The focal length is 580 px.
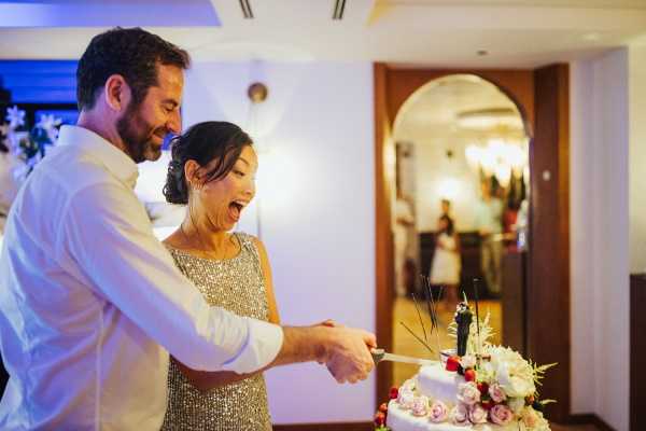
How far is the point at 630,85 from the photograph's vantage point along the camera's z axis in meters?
3.78

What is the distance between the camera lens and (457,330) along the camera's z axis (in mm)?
1860

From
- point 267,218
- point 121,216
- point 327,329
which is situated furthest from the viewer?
point 267,218

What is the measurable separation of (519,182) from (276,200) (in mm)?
5888

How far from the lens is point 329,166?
13.5ft

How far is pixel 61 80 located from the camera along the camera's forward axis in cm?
412

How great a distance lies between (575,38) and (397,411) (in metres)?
2.78

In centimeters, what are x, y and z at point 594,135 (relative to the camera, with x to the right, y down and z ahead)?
(197, -58, 419)

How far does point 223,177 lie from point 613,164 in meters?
3.34

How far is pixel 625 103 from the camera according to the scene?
382cm

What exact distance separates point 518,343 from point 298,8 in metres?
3.44

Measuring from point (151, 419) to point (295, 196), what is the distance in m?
3.00

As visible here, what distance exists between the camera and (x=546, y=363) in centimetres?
428

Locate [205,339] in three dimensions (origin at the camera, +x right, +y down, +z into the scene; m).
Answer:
(-0.21, 0.22, 1.02)

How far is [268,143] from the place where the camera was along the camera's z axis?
4105 mm

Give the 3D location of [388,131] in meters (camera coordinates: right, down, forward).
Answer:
(0.49, -0.63, 4.34)

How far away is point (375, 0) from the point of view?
114 inches

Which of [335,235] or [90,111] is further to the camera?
[335,235]

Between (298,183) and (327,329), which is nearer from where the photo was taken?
(327,329)

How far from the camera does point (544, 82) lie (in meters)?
4.37

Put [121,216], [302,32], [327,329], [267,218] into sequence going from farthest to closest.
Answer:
1. [267,218]
2. [302,32]
3. [327,329]
4. [121,216]

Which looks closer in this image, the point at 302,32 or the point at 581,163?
the point at 302,32

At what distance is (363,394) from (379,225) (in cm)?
122
